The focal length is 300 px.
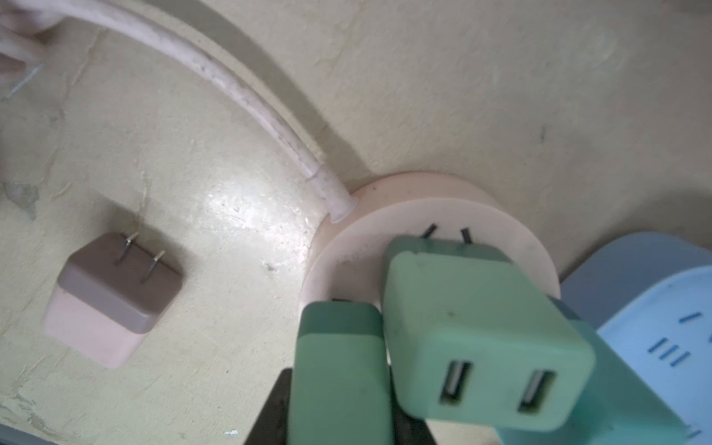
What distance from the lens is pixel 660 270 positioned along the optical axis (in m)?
0.113

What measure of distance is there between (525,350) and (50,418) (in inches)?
11.03

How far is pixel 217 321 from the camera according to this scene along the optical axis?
151mm

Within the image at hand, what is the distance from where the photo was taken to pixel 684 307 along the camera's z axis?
113mm

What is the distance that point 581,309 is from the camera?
0.126 meters

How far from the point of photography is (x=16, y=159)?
11.5 centimetres

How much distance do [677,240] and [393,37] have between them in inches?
5.07

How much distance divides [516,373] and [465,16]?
0.329 feet

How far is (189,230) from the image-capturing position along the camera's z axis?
0.426ft

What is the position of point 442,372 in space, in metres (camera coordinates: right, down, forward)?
(0.019, 0.031, 0.067)

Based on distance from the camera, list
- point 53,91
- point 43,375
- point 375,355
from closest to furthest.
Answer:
1. point 375,355
2. point 53,91
3. point 43,375

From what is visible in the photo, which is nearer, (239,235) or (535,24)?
(535,24)

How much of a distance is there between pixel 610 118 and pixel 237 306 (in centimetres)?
17.4

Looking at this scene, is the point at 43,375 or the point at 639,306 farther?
the point at 43,375

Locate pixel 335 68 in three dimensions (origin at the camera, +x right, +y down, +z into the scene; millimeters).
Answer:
(-8, -51, 105)

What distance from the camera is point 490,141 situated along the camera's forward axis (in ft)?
0.385

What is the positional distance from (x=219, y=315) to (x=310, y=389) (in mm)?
95

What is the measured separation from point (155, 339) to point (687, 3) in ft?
0.837

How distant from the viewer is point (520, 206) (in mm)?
129

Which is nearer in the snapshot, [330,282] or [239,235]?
[330,282]

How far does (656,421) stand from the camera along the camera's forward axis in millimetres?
75

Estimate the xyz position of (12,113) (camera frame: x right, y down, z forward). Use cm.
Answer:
(-13.5, -4.0, 10.8)

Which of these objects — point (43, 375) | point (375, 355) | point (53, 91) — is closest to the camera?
point (375, 355)
